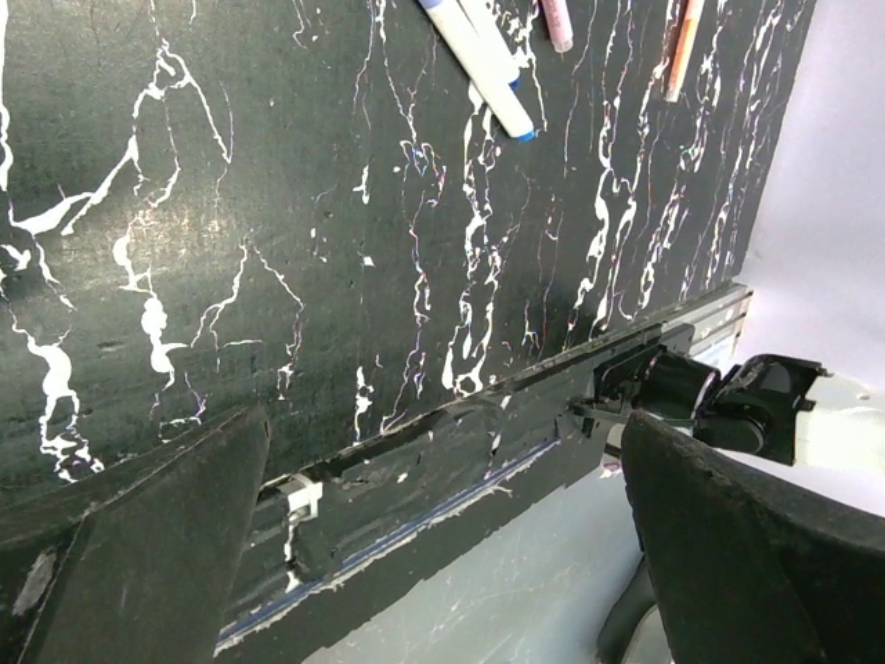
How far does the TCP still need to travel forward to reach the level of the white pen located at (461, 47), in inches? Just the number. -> 7.4
